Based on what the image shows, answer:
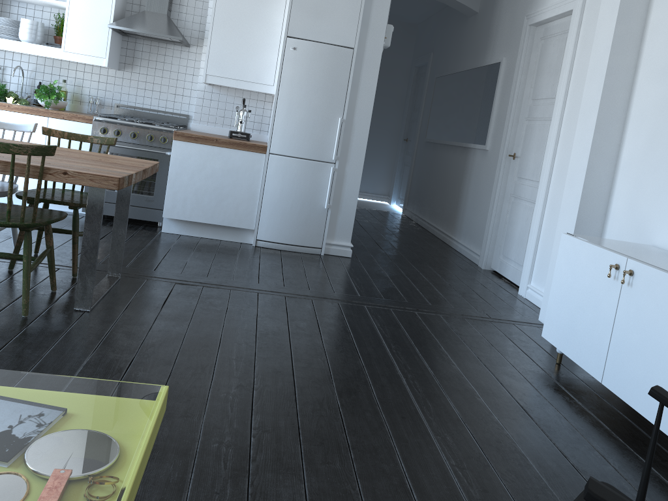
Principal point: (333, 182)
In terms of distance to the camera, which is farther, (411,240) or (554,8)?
(411,240)

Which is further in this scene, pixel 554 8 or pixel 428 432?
pixel 554 8

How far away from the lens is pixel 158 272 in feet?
12.3

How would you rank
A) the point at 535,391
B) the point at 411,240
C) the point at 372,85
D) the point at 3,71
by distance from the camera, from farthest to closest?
the point at 411,240 > the point at 3,71 > the point at 372,85 > the point at 535,391

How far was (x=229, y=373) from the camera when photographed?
97.0 inches

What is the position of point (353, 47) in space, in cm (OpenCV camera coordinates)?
(17, -115, 489)

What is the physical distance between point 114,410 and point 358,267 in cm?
488

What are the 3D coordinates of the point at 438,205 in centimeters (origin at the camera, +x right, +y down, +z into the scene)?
(132, 29, 731)

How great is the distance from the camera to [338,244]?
5.11 metres

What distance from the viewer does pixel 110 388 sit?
6894 mm

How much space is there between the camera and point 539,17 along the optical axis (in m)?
5.16

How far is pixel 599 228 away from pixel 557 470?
208 centimetres

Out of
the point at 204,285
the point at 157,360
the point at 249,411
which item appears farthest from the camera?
the point at 204,285

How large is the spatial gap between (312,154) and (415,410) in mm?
2837

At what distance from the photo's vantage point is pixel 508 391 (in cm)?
276

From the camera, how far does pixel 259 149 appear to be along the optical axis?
4.89 m

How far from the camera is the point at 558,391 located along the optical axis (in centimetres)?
284

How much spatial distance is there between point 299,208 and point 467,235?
2.15 meters

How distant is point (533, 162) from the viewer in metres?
5.04

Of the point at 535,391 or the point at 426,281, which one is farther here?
the point at 426,281

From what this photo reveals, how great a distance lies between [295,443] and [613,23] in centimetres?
321

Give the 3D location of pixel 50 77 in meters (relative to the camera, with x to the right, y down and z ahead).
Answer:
(-2.68, -0.98, 5.43)

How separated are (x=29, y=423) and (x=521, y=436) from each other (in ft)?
24.3
